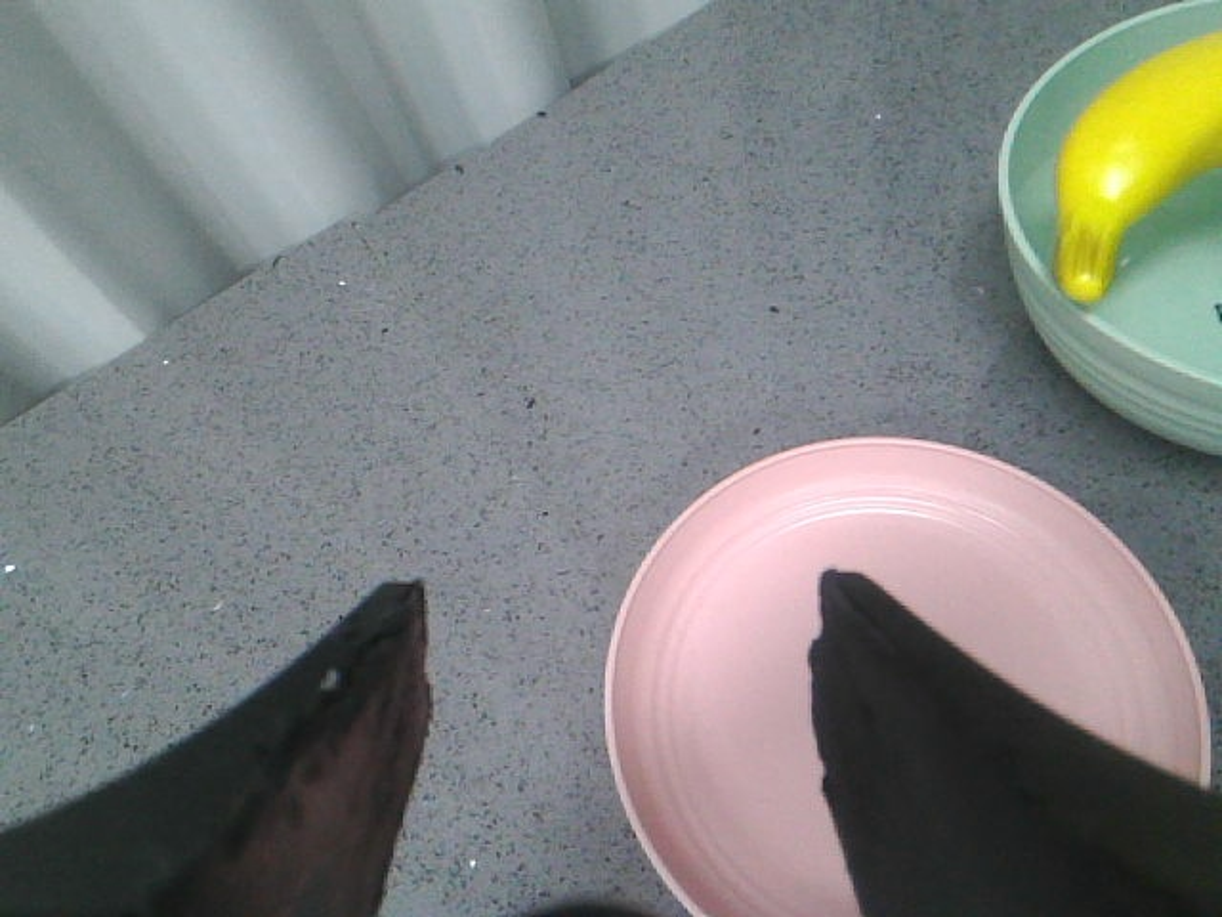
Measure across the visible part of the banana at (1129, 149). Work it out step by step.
Real span ~ 4.0 cm
Edge pixels: (1085, 109), (1174, 190)
Apparent span = sqrt((1174 - 1085)**2 + (190 - 109)**2) = 120 px
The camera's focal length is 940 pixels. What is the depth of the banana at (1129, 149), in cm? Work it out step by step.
Depth = focal length * real span / apparent span = 940 * 4.0 / 120 = 31.3 cm
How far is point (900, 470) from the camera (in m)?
0.375
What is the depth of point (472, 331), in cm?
49.6
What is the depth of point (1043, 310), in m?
0.333
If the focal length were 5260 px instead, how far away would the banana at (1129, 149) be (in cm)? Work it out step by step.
Depth = focal length * real span / apparent span = 5260 * 4.0 / 120 = 175.3 cm
